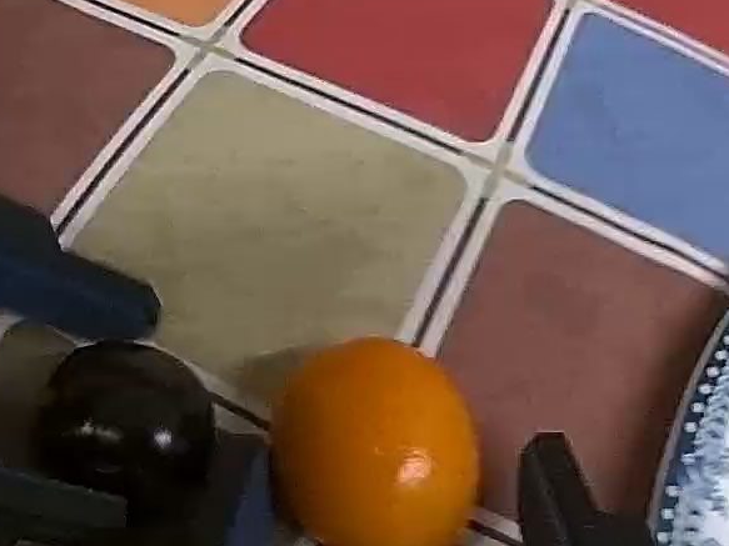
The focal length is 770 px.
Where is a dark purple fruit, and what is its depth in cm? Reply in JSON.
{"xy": [123, 416], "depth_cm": 10.8}
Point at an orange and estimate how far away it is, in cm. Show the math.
Pixel: (373, 427)
Edges: (279, 485), (472, 421)
Size in the image = √((472 − 279)² + (485 − 421)²) = 203 px
True size ≈ 3.1 cm
Depth = focal length × true size / size in the image = 770 × 3.1 / 203 = 11.8 cm
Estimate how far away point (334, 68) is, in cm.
18.2
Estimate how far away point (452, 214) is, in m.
0.16
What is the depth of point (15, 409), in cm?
12.9
